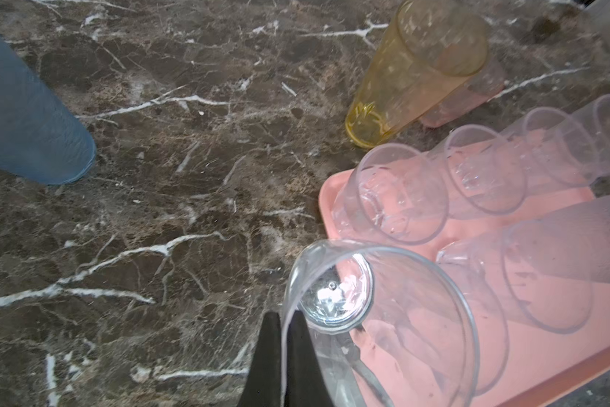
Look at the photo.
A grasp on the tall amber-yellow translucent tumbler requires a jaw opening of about 7.2 cm.
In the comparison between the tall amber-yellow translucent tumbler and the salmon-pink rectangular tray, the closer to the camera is the tall amber-yellow translucent tumbler.
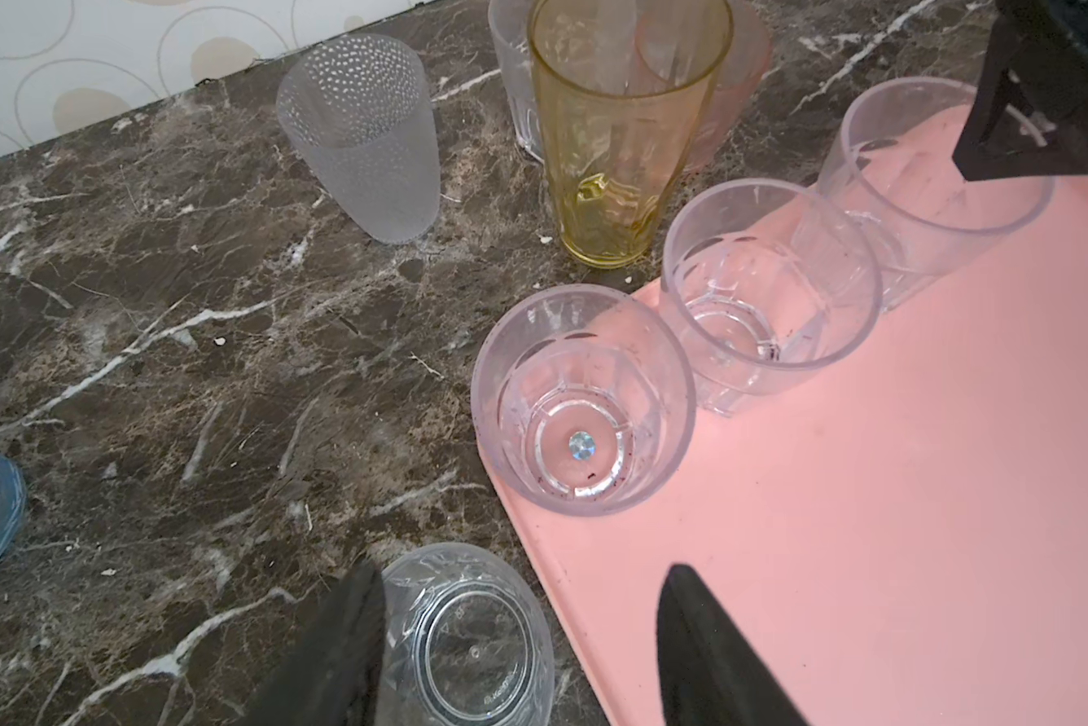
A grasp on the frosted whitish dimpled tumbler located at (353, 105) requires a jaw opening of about 6.8 cm.
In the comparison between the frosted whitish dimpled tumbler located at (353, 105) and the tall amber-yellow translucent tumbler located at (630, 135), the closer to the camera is the tall amber-yellow translucent tumbler.
